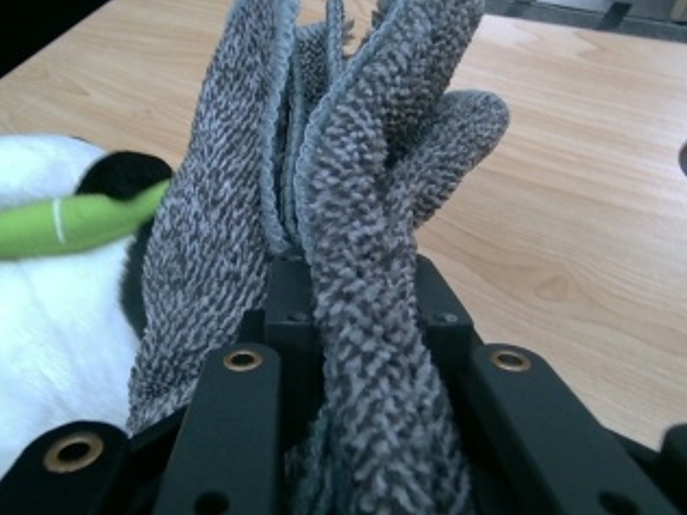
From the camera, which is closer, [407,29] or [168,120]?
[407,29]

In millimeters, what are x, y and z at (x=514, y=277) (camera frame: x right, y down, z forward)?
(77, 9, 220)

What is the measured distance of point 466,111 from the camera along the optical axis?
0.106 metres

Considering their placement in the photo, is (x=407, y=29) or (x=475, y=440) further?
(x=407, y=29)

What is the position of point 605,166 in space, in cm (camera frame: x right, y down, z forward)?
(13.2, -4.6, 24.7)

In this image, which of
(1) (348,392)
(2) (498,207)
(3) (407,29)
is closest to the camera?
(1) (348,392)

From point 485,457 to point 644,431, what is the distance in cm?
14.7

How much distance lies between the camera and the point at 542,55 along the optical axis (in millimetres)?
305

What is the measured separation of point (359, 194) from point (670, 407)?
163 millimetres

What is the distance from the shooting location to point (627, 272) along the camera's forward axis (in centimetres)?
21.3

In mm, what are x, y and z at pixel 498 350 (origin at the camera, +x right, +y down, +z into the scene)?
(24, 15, 76)

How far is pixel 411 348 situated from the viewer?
2.88 inches

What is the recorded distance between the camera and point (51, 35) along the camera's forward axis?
0.490 m

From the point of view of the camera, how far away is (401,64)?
9.5 centimetres

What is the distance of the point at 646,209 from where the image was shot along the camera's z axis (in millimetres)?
229

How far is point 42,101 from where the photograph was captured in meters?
0.389

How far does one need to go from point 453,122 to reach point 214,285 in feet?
0.204

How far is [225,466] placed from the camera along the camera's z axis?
5.1cm

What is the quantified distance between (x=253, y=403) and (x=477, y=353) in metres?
0.036

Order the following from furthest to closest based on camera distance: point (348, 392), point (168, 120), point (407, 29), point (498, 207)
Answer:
1. point (168, 120)
2. point (498, 207)
3. point (407, 29)
4. point (348, 392)

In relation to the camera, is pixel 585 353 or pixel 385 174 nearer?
pixel 385 174

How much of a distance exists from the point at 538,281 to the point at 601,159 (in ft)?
0.269

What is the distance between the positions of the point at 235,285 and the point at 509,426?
0.059 m
